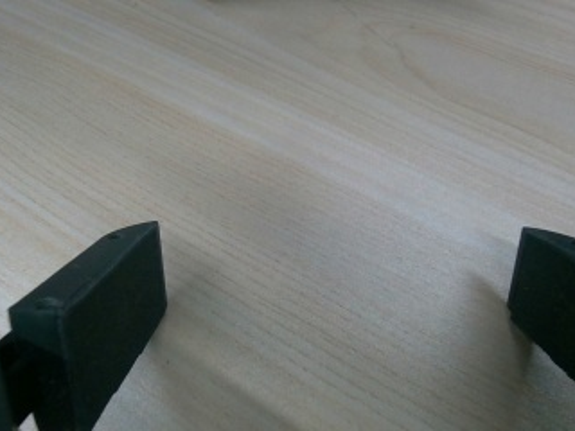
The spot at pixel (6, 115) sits 5.5 in from the camera.
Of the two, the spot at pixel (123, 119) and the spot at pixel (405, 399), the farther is the spot at pixel (123, 119).
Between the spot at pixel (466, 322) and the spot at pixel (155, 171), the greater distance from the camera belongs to the spot at pixel (155, 171).
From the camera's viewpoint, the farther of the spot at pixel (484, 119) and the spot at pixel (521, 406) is the spot at pixel (484, 119).
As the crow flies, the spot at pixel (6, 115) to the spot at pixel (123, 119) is 1.7 in.
